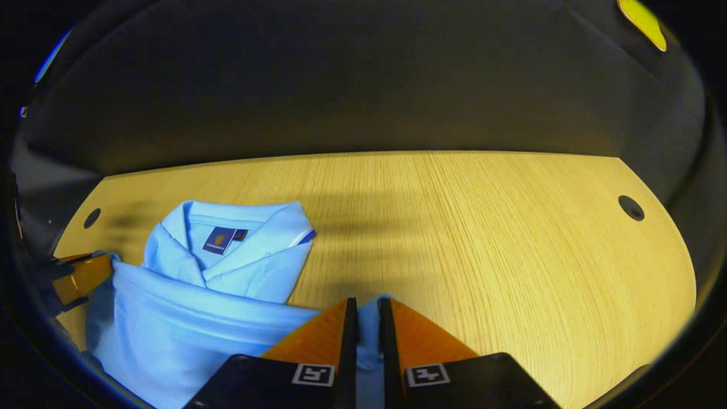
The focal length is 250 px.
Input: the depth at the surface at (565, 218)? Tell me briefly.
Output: The surface at (565, 218) lies at roughly 0.192 m from the camera.
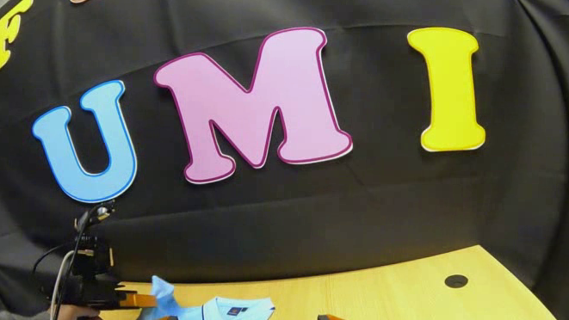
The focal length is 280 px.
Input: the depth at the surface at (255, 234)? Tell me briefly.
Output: The surface at (255, 234) lies at roughly 0.583 m from the camera.
